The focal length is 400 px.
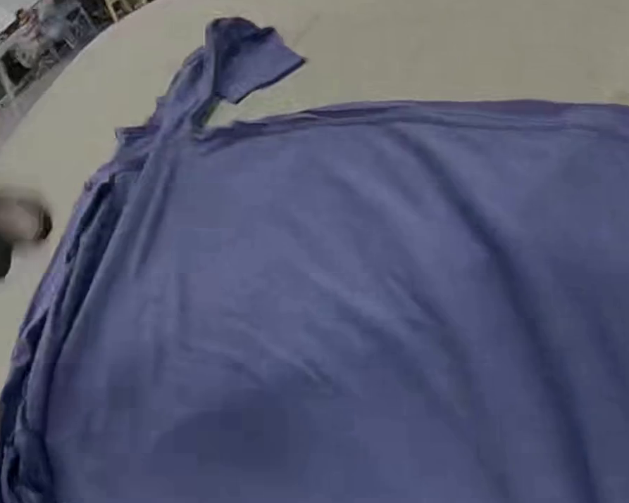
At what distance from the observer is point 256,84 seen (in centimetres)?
39.8

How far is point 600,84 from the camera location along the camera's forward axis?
0.25 metres

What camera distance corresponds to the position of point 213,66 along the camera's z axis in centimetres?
43.1

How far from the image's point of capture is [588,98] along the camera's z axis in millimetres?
248

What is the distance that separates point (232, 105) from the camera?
396mm

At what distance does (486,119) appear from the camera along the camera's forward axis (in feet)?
0.85
